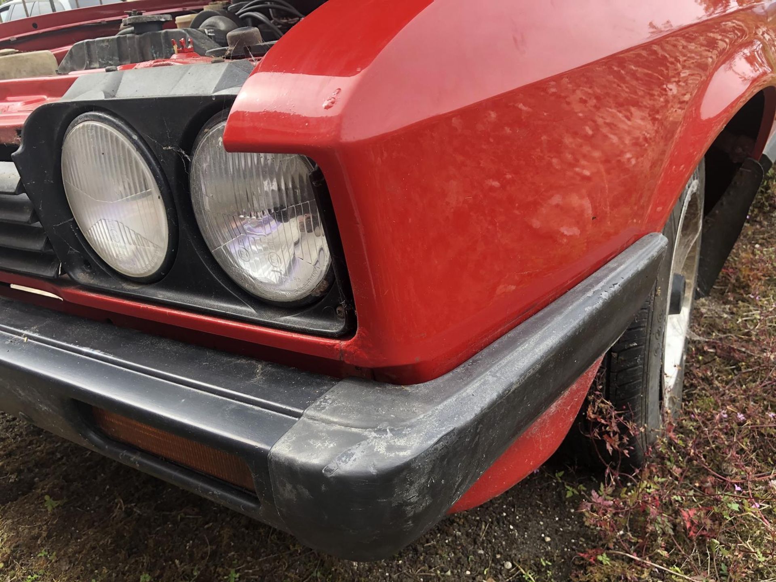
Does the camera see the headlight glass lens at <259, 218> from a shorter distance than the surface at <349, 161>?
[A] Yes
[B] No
[B] No
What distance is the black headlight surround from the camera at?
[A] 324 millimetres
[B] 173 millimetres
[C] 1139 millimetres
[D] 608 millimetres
[D] 608 millimetres
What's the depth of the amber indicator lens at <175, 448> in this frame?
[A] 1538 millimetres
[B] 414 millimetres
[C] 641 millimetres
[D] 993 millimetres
[C] 641 millimetres
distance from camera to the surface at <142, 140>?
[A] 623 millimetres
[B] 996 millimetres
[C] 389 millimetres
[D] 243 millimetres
[A] 623 millimetres
